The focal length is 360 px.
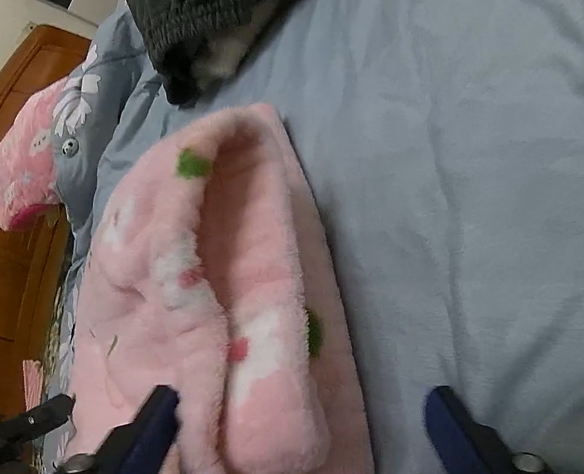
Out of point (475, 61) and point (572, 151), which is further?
point (475, 61)

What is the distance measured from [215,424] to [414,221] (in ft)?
0.321

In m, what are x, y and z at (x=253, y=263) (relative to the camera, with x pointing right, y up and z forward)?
(-0.012, -0.008, 0.116)

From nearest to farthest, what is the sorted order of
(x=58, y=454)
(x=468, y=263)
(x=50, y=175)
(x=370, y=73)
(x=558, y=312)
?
1. (x=558, y=312)
2. (x=468, y=263)
3. (x=370, y=73)
4. (x=58, y=454)
5. (x=50, y=175)

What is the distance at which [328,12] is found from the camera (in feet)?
0.786

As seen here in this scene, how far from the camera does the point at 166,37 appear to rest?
0.906ft

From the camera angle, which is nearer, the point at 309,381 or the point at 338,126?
the point at 309,381

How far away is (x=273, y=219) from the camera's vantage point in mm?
121

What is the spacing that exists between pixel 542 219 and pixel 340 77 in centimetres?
13.8

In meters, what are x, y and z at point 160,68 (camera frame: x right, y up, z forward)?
(-0.128, 0.172, 0.314)

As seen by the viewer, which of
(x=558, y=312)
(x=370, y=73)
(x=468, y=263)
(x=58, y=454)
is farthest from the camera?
(x=58, y=454)

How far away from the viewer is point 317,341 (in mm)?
123

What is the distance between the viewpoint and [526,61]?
10.5cm

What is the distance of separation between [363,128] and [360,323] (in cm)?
8.9

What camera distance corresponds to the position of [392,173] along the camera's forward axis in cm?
14.2

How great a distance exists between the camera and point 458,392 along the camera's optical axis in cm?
10.0

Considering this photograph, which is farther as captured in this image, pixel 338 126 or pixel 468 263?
pixel 338 126

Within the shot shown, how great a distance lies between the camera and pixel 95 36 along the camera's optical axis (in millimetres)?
527

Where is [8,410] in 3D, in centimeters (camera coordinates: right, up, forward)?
(-94.4, -51.9, 80.3)

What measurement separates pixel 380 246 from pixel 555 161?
2.94 inches

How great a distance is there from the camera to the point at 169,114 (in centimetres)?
40.9

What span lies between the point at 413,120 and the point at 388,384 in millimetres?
106

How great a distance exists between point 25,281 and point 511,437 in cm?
130.4
